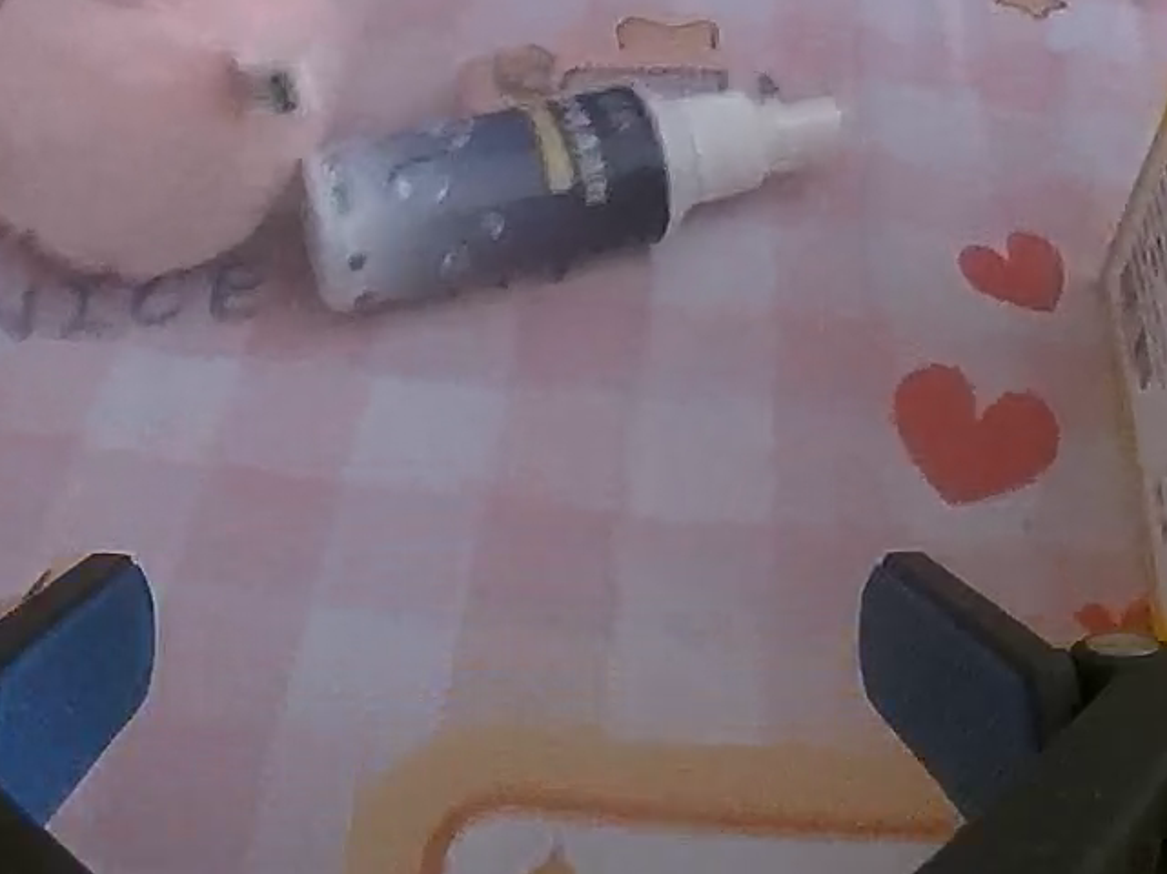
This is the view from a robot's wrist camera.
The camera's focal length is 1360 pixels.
To bring the pink plush toy to the dark spray bottle, is the motion to the right or to the left in the image?
right

Is the width of the dark spray bottle smaller than 57 mm? Write 1 for yes and 0 for no.
1

